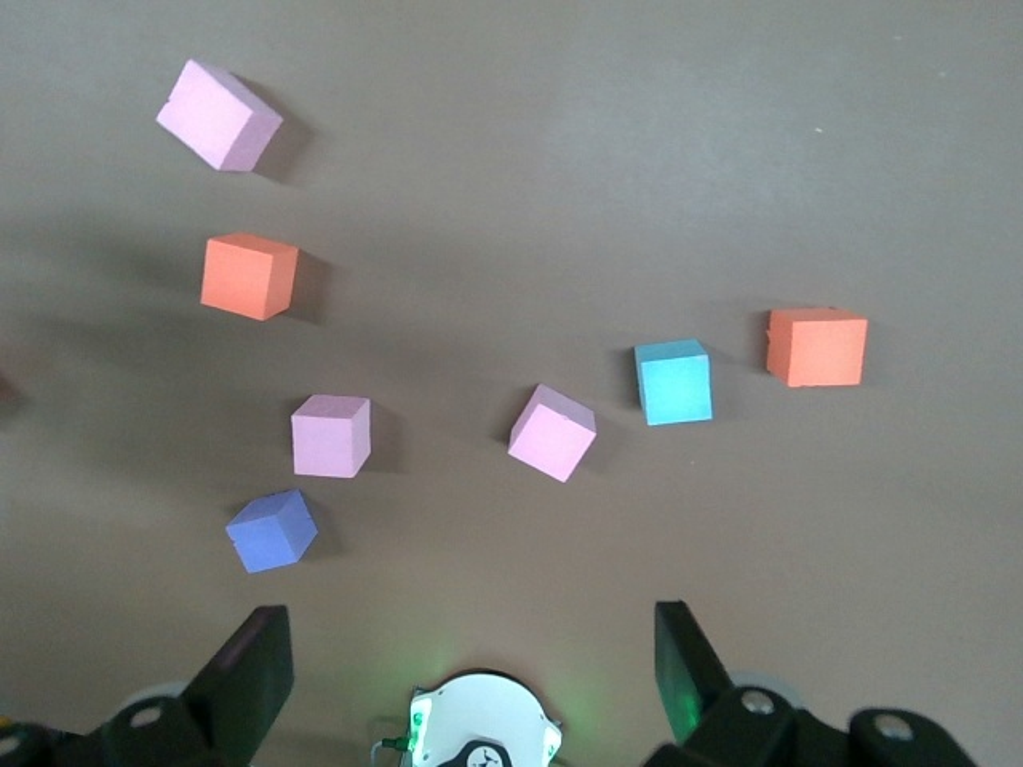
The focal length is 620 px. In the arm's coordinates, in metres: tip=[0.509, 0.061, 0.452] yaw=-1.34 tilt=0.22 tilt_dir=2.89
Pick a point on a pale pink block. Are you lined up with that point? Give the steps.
Pale pink block: at (555, 427)
Where the gripper would land: (546, 305)
Offset right in the image: about 0.012 m
Offset up in the image: about -0.103 m
Image right, in the arm's axes = (cos(yaw), sin(yaw)) = (cos(-1.34), sin(-1.34)) = (0.229, -0.973)
Image up, in the arm's axes = (-sin(yaw), cos(yaw)) = (0.973, 0.229)
Move = offset right * image right + offset up * image up = 0.012 * (0.229, -0.973) + (-0.103) * (0.973, 0.229) = (-0.097, -0.035) m
Target = tip + move = (0.509, 0.061) + (-0.097, -0.035) = (0.412, 0.026) m
Length of the move = sqrt((-0.097)^2 + (-0.035)^2) = 0.103 m
Lined up (within 0.02 m)? 0.103 >= 0.02, so no
